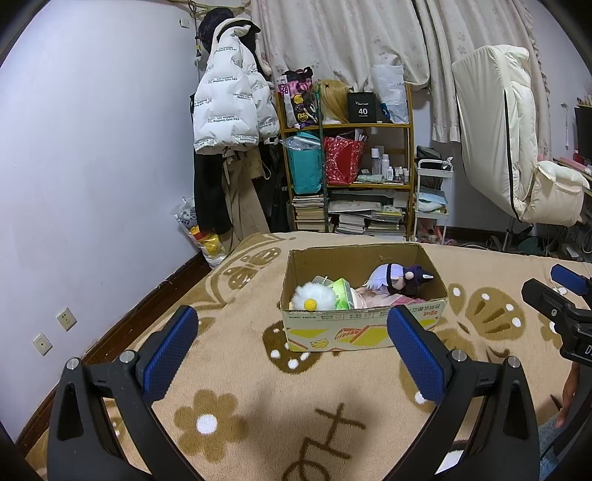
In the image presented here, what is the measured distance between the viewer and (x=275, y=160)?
4.419ft

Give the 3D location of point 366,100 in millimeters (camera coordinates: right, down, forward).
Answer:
(367, -701, 940)

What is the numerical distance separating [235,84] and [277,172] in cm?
62.0

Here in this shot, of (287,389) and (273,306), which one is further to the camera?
(273,306)

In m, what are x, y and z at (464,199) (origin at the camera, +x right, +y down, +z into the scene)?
(1.134, -0.274, 1.177)

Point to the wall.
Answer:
(93, 185)

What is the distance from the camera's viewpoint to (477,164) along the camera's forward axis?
0.774 meters

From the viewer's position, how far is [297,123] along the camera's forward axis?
3.569 ft

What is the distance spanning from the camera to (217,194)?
44.50 inches

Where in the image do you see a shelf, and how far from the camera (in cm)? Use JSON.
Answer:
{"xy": [370, 186], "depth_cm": 113.5}

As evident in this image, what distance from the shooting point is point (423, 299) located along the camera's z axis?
322 millimetres

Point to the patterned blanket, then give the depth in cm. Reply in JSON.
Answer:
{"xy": [259, 407], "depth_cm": 26.1}

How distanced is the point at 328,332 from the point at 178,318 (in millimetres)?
261

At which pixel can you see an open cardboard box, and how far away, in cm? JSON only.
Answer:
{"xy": [370, 333], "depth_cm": 30.4}

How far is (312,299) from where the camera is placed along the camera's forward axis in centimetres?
28.4

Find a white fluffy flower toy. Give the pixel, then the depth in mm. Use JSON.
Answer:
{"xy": [315, 298], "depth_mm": 292}

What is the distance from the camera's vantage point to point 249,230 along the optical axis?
1326 millimetres

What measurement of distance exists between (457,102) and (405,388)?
128.8 cm

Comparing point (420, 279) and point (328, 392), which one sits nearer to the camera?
point (328, 392)

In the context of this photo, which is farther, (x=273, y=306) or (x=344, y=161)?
(x=344, y=161)

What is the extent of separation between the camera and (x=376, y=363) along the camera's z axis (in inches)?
11.94

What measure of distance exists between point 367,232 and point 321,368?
1.066 meters

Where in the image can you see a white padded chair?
[518,148]
